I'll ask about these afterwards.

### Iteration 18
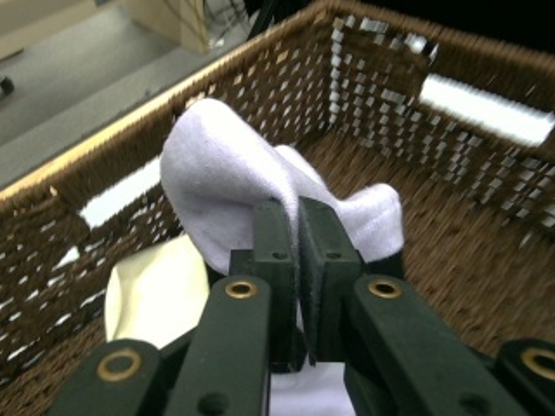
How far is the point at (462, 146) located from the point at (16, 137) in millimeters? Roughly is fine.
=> 1569 mm.
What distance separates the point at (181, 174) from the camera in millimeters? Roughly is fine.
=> 136 mm.
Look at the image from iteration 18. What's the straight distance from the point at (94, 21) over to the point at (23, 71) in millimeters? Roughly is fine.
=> 474 mm.

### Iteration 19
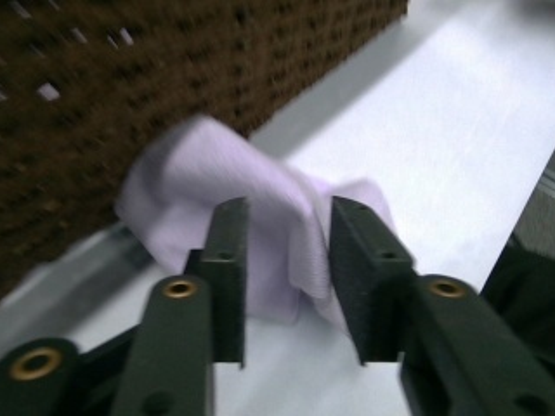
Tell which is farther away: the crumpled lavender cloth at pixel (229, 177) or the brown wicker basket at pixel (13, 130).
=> The crumpled lavender cloth.
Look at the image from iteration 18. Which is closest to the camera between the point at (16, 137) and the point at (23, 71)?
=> The point at (16, 137).

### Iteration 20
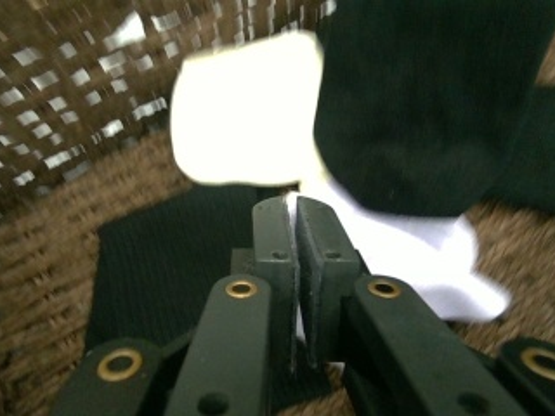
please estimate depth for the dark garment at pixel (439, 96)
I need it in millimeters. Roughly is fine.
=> 138 mm.
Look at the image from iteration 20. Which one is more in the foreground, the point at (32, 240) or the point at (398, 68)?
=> The point at (398, 68).
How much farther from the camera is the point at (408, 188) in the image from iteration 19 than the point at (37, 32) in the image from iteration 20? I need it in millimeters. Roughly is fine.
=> 71 mm.
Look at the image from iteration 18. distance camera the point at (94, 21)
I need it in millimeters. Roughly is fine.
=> 1880 mm.
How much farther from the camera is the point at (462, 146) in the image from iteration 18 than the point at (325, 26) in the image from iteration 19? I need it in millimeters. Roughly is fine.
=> 69 mm.
